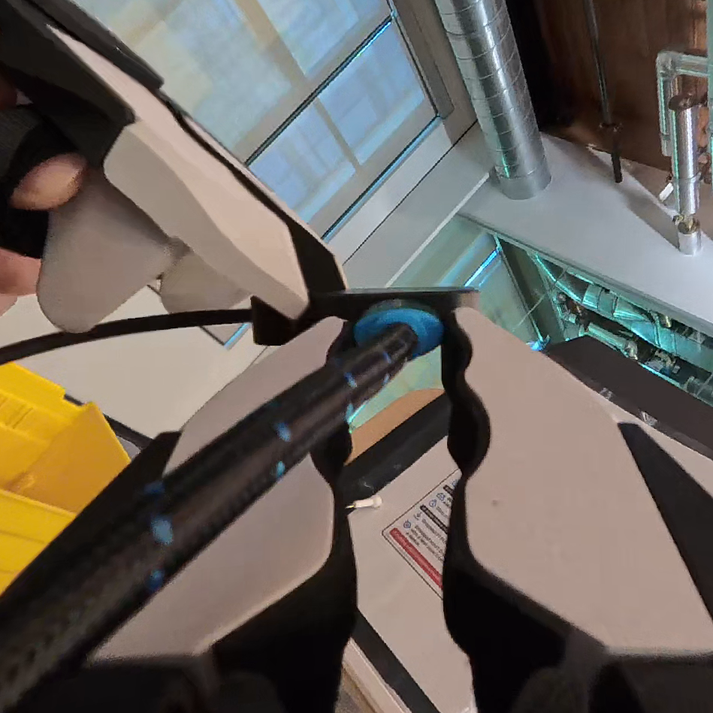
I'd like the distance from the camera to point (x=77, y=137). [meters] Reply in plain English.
Its depth is about 0.14m.
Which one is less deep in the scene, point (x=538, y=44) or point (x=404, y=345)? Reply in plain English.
Point (x=404, y=345), I think.
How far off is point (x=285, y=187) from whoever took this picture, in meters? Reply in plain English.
Roughly 3.56m.
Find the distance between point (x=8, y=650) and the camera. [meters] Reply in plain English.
Maybe 0.07m.
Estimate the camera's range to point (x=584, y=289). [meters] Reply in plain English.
That's 4.17m.
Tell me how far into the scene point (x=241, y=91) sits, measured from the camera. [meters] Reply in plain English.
Roughly 3.15m from the viewpoint.
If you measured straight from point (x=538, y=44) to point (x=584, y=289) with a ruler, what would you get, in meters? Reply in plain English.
I get 1.62m.
